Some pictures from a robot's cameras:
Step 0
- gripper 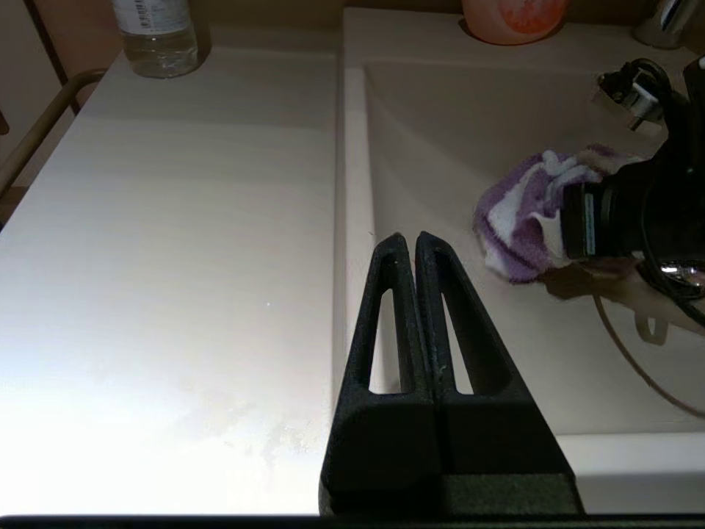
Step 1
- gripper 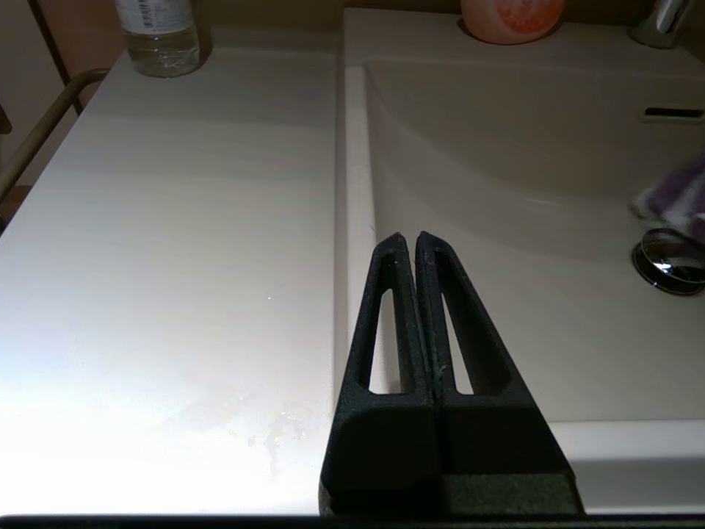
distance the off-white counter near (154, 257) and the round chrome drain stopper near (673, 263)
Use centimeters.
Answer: 42.3
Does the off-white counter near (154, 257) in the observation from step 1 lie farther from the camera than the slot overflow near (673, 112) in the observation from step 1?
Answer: no
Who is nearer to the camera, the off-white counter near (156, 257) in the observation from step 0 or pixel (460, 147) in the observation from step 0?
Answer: off-white counter near (156, 257) in the observation from step 0
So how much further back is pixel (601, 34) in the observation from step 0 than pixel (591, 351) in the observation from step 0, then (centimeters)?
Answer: 10.0
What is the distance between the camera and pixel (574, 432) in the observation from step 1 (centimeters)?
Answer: 18.9
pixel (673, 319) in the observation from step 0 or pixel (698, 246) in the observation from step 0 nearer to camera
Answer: pixel (698, 246) in the observation from step 0
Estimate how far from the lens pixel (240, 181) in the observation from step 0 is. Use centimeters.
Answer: 37.3
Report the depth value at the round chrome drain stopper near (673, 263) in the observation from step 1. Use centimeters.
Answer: 40.4
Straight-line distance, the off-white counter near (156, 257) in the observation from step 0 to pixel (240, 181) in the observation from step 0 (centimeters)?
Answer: 9.1
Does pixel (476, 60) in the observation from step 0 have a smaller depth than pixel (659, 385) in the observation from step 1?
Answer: no
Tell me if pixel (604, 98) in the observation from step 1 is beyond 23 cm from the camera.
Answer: yes
